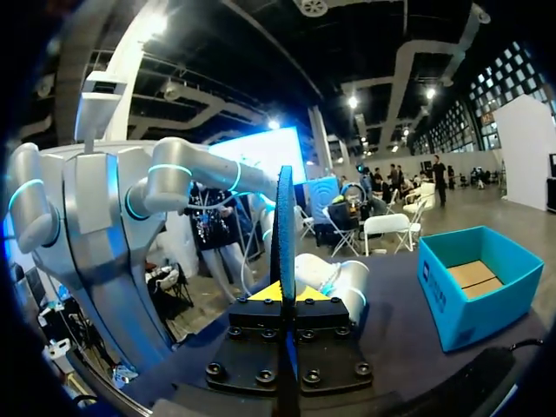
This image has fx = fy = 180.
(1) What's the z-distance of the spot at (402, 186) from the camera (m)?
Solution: 5.1 meters.
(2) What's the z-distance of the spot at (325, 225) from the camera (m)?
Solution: 3.2 meters.
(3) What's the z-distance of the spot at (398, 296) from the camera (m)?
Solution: 0.4 meters.
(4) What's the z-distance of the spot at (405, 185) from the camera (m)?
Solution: 5.1 meters.
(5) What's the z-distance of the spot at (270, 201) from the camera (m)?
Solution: 0.7 meters.
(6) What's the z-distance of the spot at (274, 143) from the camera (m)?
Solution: 1.8 meters.
